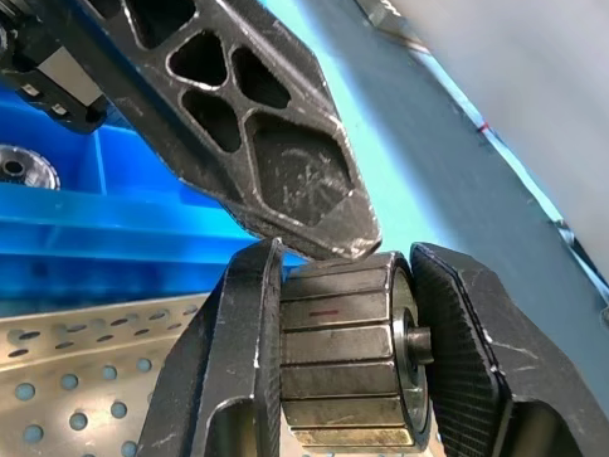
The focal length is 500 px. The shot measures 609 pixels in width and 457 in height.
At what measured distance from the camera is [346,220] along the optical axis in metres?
0.080

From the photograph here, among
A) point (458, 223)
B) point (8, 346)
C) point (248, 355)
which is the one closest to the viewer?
point (248, 355)

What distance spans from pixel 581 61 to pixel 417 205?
0.988 feet

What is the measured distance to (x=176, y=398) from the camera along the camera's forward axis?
0.061 m

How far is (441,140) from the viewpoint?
55.5 centimetres

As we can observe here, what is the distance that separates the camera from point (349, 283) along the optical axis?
0.087m

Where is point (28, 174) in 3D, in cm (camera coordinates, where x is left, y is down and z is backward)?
(9.9, -1.9, -17.2)

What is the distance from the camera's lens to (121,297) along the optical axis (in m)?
0.185

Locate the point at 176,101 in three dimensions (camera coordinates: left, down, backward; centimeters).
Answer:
(1.9, -1.8, -7.0)

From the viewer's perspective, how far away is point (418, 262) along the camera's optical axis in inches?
3.64

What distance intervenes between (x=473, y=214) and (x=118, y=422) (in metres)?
0.396

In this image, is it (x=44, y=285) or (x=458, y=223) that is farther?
(x=458, y=223)

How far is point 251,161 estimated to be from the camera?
0.073m

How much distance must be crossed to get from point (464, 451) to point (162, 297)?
0.145 m

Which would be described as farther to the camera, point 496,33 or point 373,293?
point 496,33

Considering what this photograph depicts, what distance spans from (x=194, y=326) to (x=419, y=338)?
0.124 feet

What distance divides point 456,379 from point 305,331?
0.025 m

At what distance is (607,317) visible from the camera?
534mm

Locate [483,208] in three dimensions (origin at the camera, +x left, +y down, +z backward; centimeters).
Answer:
(-18.3, -2.0, -50.8)

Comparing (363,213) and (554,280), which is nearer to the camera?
(363,213)

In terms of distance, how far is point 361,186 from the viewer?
8.0 cm

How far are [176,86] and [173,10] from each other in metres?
0.014

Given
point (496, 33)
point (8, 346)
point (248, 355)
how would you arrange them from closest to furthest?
point (248, 355) → point (8, 346) → point (496, 33)
